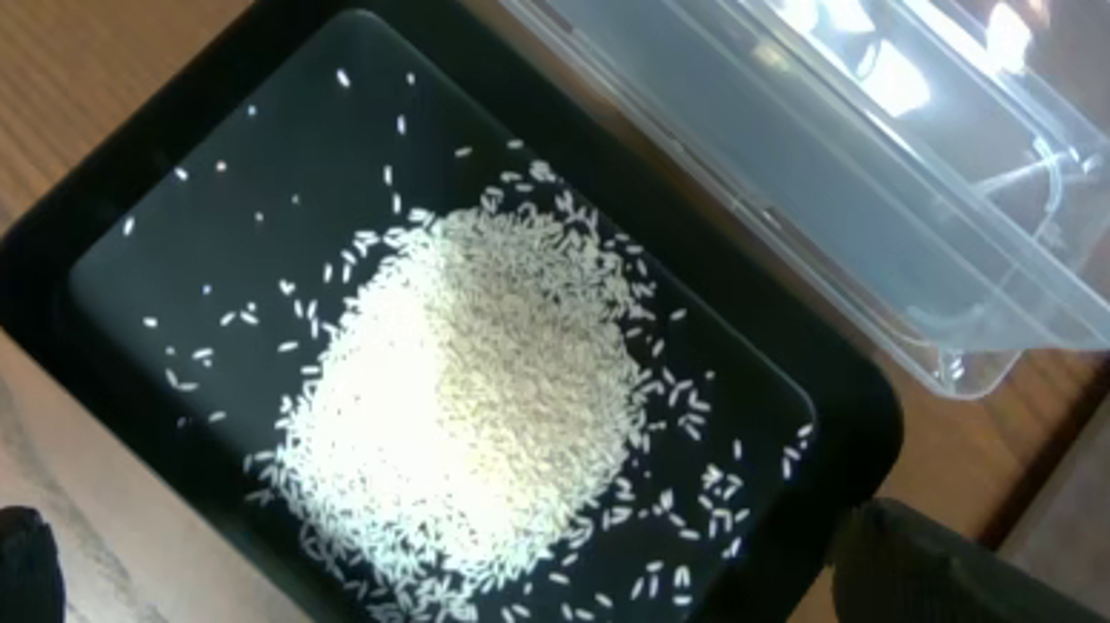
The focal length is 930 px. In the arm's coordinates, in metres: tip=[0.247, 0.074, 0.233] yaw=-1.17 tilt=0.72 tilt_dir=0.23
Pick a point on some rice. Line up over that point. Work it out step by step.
Rice: pixel (464, 395)
Spot straight below the gripper: (336, 487)
Offset right in the image ≈ 0.045 m
Offset up in the image ≈ 0.033 m
Image right, in the arm's axes = (cos(yaw), sin(yaw)) = (cos(-1.17), sin(-1.17)) = (0.390, -0.921)
Image up, in the arm's axes = (-sin(yaw), cos(yaw)) = (0.921, 0.390)
Move = offset right × image right + offset up × image up = 0.045 × (0.390, -0.921) + 0.033 × (0.921, 0.390) = (0.048, -0.029) m
New position = tip + move = (0.247, 0.074) + (0.048, -0.029) = (0.295, 0.045) m
Distance to move = √(0.048² + (-0.029)²) = 0.056 m
Lined up before the move (within 0.02 m)? 0.056 ≥ 0.02, so no
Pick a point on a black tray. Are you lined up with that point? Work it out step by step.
Black tray: pixel (95, 267)
Spot straight below the gripper: (336, 487)
Offset right in the image ≈ -0.089 m
Offset up in the image ≈ 0.076 m
Image right, in the arm's axes = (cos(yaw), sin(yaw)) = (cos(-1.17), sin(-1.17)) = (0.390, -0.921)
Image up, in the arm's axes = (-sin(yaw), cos(yaw)) = (0.921, 0.390)
Move = offset right × image right + offset up × image up = -0.089 × (0.390, -0.921) + 0.076 × (0.921, 0.390) = (0.035, 0.112) m
New position = tip + move = (0.247, 0.074) + (0.035, 0.112) = (0.282, 0.186) m
Distance to move = √(0.035² + 0.112²) = 0.117 m
Lined up (within 0.02 m)? 0.117 ≥ 0.02, so no
